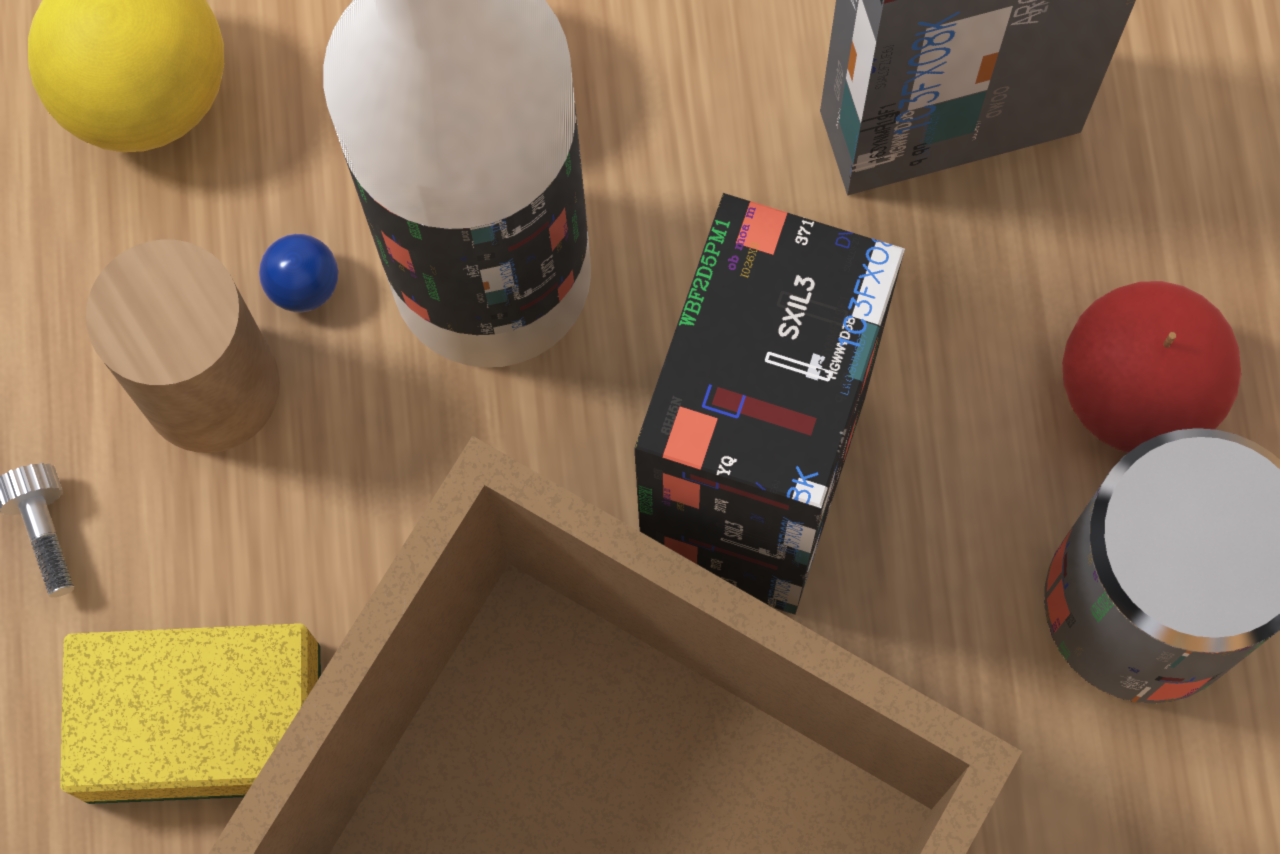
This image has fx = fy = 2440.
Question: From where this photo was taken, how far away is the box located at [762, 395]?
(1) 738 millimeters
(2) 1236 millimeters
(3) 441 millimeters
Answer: 1

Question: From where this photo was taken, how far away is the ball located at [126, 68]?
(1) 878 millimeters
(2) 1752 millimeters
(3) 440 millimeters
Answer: 1

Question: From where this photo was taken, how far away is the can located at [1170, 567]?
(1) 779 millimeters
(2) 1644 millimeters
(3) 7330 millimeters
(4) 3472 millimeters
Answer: 1

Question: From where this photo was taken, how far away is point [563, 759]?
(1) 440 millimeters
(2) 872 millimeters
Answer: 2

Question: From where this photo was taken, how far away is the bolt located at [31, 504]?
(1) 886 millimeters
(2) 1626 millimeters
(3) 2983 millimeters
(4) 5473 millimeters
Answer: 1

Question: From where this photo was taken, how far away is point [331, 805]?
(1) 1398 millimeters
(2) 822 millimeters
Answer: 2

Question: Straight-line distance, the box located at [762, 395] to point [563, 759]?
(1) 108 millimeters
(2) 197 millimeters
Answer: 2

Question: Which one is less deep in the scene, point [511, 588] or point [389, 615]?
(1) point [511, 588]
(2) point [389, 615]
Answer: 2

